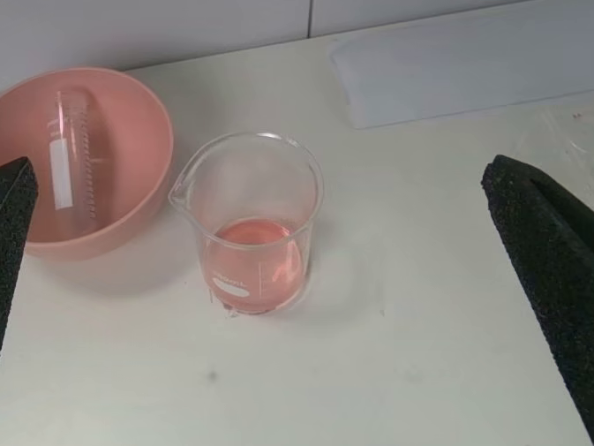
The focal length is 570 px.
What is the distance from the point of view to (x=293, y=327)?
39.5 centimetres

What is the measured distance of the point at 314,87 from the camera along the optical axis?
49.6 cm

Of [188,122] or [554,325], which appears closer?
[554,325]

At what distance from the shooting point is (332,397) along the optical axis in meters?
0.374

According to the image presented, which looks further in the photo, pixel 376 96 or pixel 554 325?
pixel 376 96

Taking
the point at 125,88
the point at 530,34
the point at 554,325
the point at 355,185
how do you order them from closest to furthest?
the point at 554,325 → the point at 125,88 → the point at 355,185 → the point at 530,34

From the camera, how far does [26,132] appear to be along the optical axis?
0.408 m

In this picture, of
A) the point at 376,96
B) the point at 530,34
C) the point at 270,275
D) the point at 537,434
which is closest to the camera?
the point at 270,275

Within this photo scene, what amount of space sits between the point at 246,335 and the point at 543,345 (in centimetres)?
19.3

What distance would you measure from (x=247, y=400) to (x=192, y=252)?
114mm

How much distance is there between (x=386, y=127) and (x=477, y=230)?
0.361ft

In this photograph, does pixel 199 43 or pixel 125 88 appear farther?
pixel 199 43

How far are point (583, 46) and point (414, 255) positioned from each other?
10.37 inches

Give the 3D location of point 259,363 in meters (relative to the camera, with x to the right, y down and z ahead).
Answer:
(-0.026, 0.092, 0.381)

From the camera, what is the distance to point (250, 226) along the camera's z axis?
427mm

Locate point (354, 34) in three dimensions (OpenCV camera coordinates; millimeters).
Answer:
(52, -176, 532)

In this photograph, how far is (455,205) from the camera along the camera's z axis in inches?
17.55

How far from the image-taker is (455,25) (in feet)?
1.750

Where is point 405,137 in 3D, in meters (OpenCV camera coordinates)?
(0.086, -0.070, 0.474)

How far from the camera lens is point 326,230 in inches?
16.98

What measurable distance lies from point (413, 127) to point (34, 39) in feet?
1.059

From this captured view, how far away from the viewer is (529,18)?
542 millimetres
